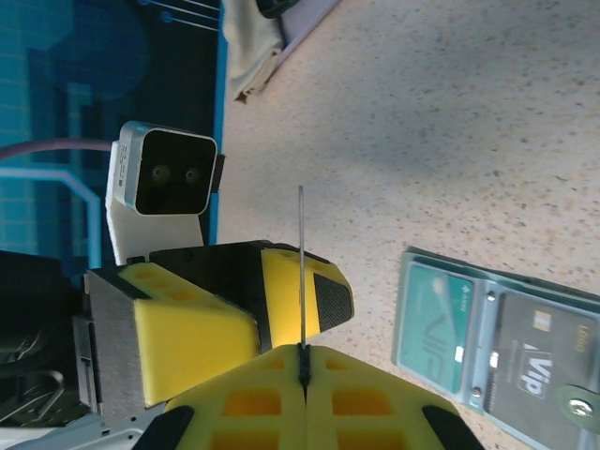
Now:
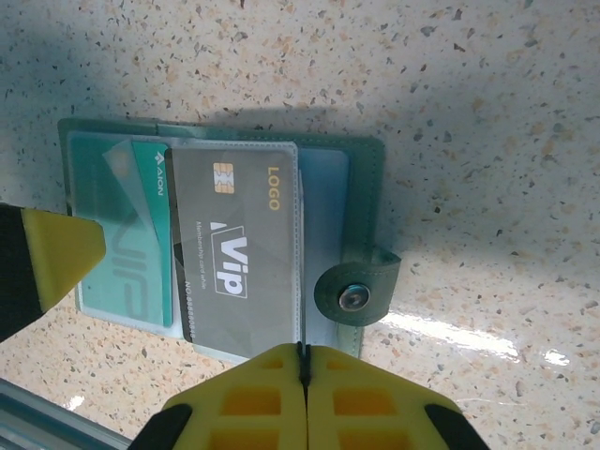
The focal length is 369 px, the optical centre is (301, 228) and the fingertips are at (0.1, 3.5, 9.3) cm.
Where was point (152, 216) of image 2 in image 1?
[455, 321]
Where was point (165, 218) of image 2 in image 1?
[463, 325]
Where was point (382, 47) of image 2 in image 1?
out of view
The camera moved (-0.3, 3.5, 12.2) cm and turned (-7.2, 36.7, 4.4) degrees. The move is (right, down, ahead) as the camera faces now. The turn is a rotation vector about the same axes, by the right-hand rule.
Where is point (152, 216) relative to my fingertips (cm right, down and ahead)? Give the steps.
Same point in image 1: (455, 321)
Lens distortion: small
With the camera's turn undone = (455, 321) rotated by (7.2, -36.7, -4.4) degrees = (212, 266)
Shift in x = 212 - 152 = 60 px
Pixels from centre = 212 - 301 = -89 px
Depth = (focal length × move right - pixels from centre × move ahead) / shift = (369 × (-0.3) - (-89) × 12.2) / 60 = (-110.7 - (-1085.8)) / 60 = 975.1 / 60 = 16.3 cm
Right of the camera = (x - centre x) × depth / focal length = (152 - 301) × 16.3 / 369 = -6.6 cm
Down from the camera = (y - centre y) × depth / focal length = (216 - 228) × 16.3 / 369 = -0.5 cm
Offset = (right, down, depth) - fingertips = (-6.6, -0.5, 16.3) - (0.1, 3.5, 9.3) = (-6.7, -4.0, 7.0) cm
If I closed now, would that point be between the fingertips? no
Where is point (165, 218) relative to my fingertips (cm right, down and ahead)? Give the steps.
Same point in image 1: (463, 325)
Lens distortion: small
With the camera's turn undone = (463, 325) rotated by (7.2, -36.7, -4.4) degrees = (220, 268)
Shift in x = 220 - 165 = 55 px
Pixels from centre = 220 - 301 = -81 px
Depth = (focal length × move right - pixels from centre × move ahead) / shift = (369 × (-0.3) - (-81) × 12.2) / 55 = (-110.7 - (-988.2)) / 55 = 877.5 / 55 = 16.0 cm
Right of the camera = (x - centre x) × depth / focal length = (165 - 301) × 16.0 / 369 = -5.9 cm
Down from the camera = (y - centre y) × depth / focal length = (218 - 228) × 16.0 / 369 = -0.4 cm
Offset = (right, down, depth) - fingertips = (-5.9, -0.4, 16.0) - (0.1, 3.5, 9.3) = (-6.0, -3.9, 6.7) cm
If I closed now, would that point be between the fingertips? no
